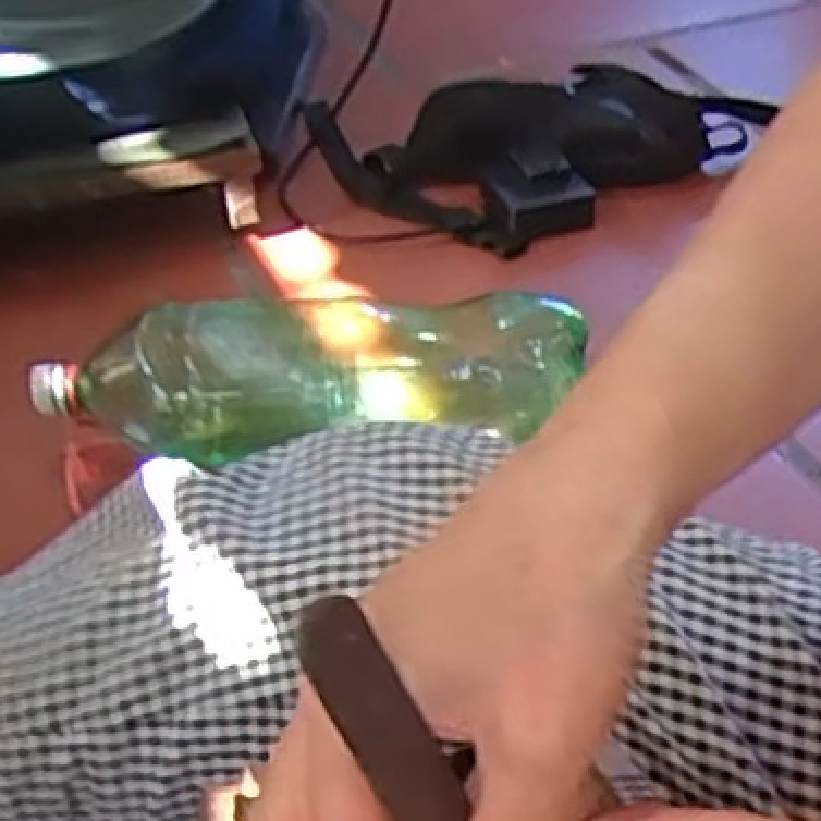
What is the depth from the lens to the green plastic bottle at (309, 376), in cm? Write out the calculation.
Opposite edges: (30, 394), (587, 351)
Real size across the line of sight ≈ 34.6 cm
Size in pixels = √((587 − 30)² + (394 − 351)²) = 559 px
Focal length ≈ 1230 px
Depth = focal length × real size ÷ size in pixels = 1230 × 34.6 ÷ 559 = 76.1 cm
